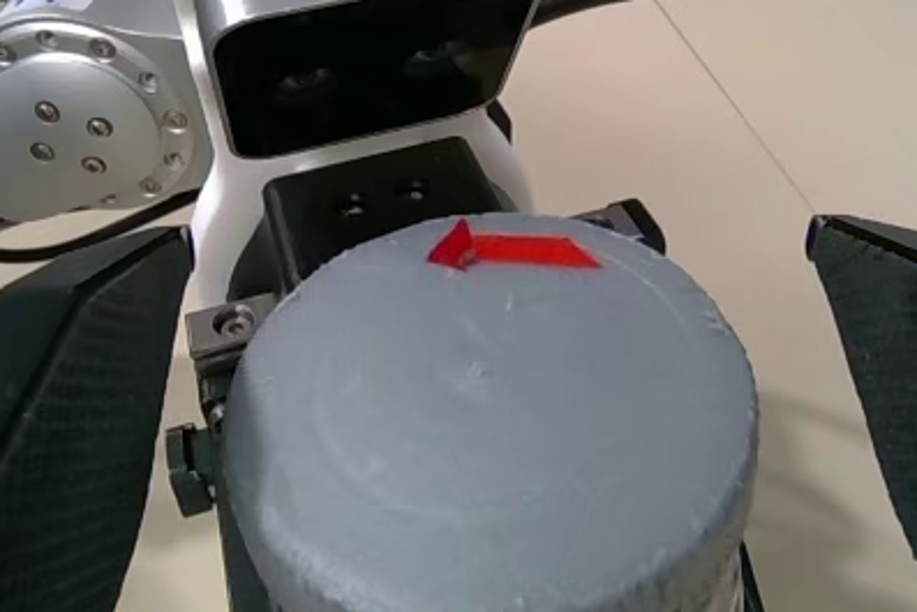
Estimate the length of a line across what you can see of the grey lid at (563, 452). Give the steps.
Actual size ≈ 4.5 cm
Opposite edges: (225, 452), (754, 452)
Apparent size = 754 − 225 = 529 px
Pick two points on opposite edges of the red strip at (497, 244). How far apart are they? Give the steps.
Actual size ≈ 1.4 cm
Opposite edges: (437, 244), (576, 244)
Apparent size = 576 − 437 = 139 px
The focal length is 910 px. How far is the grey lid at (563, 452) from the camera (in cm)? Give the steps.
Distance = focal length × actual size ÷ apparent size = 910 × 4.5 ÷ 529 = 7.7 cm
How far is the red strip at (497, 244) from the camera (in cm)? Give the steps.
Distance = focal length × actual size ÷ apparent size = 910 × 1.4 ÷ 139 = 9.2 cm
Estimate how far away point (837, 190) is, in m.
0.383
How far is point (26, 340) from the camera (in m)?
0.069
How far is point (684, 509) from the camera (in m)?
0.069
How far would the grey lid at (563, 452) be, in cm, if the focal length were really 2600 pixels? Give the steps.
Distance = focal length × actual size ÷ apparent size = 2600 × 4.5 ÷ 529 = 22.1 cm
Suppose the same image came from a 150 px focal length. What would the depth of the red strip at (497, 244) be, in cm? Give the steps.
Distance = focal length × actual size ÷ apparent size = 150 × 1.4 ÷ 139 = 1.5 cm
